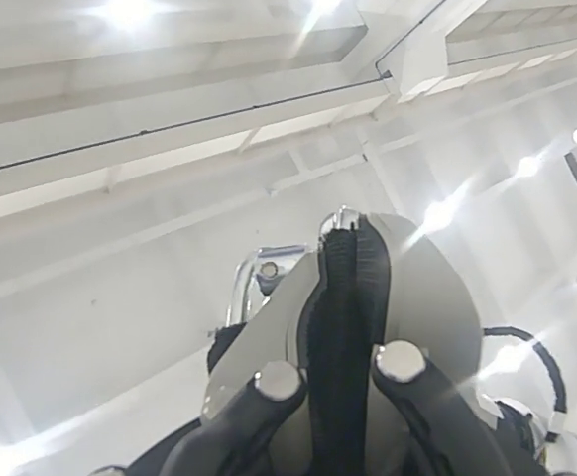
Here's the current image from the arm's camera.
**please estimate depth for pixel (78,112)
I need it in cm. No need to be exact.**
I'd say 365 cm.

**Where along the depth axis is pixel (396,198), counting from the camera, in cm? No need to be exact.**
It's about 453 cm away.

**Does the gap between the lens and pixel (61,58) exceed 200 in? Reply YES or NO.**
NO.

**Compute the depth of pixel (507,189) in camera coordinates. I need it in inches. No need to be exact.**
199 in from the camera.

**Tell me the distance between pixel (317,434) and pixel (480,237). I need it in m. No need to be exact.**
Roughly 5.06 m in a straight line.

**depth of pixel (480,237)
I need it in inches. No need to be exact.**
187 in from the camera.

